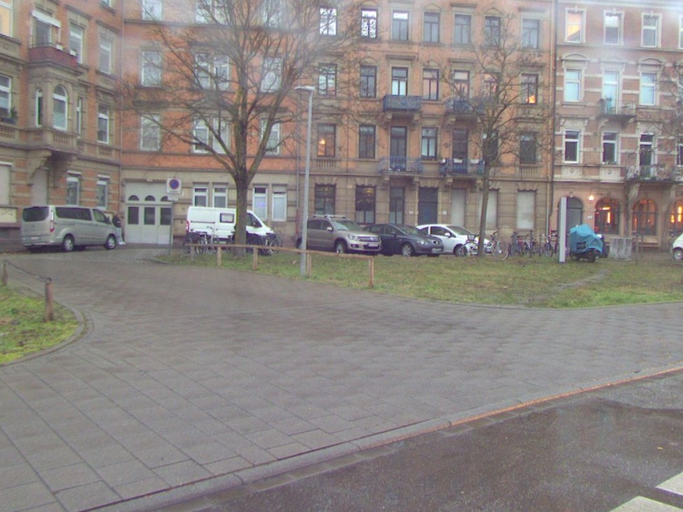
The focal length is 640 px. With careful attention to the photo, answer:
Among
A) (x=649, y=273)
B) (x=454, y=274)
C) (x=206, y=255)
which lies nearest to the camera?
(x=454, y=274)

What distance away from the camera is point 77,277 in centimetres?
1480

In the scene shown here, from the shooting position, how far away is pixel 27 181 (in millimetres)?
29108

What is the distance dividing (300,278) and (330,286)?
1906mm

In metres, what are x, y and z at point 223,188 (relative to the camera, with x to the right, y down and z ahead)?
(-7.08, -3.85, 37.45)

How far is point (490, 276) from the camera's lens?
1775 cm

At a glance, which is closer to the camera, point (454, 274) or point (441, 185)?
point (454, 274)

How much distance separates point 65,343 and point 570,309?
820 centimetres

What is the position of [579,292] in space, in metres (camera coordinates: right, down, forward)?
(5.29, 0.76, 14.64)

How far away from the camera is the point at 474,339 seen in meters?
8.35

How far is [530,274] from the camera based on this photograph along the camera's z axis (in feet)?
62.3

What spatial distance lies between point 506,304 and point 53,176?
1033 inches

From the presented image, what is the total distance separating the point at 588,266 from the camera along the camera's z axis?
22.5 metres

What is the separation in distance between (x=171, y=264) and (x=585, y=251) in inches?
613

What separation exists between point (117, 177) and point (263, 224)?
9.44m

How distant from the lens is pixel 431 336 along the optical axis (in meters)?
8.38

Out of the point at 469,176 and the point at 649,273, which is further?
the point at 469,176

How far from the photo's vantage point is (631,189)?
41.3m

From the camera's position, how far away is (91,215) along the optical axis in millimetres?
27964

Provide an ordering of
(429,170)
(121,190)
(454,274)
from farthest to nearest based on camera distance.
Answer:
(429,170) > (121,190) > (454,274)

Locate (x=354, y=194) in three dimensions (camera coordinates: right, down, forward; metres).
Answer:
(0.76, -3.57, 38.44)

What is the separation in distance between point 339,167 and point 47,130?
1658cm

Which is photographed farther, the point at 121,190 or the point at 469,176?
the point at 469,176
